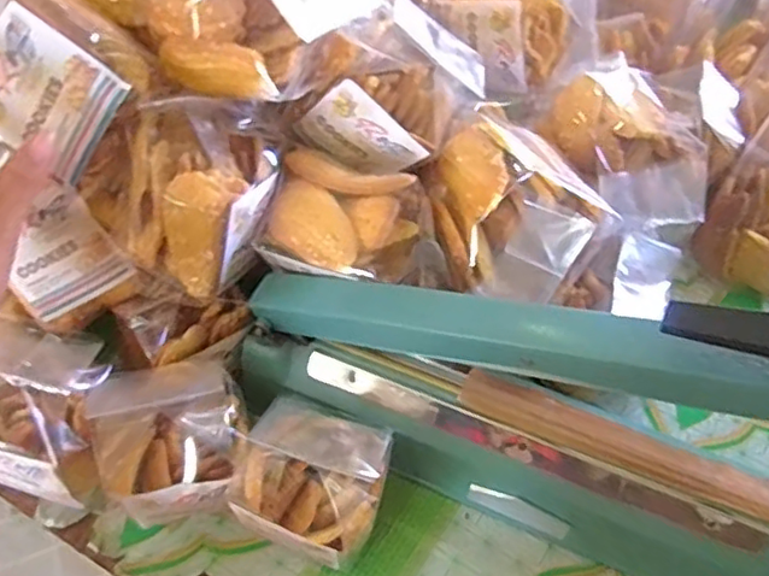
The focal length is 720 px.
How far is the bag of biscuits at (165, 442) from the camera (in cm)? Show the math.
Edge pixels: (166, 366), (165, 522)
True size ≈ 9.3 cm
Apparent size = sqrt((166 - 165)^2 + (522 - 366)^2) = 156 px
Distance from the camera = focal length * true size / apparent size = 720 * 9.3 / 156 = 42.9 cm
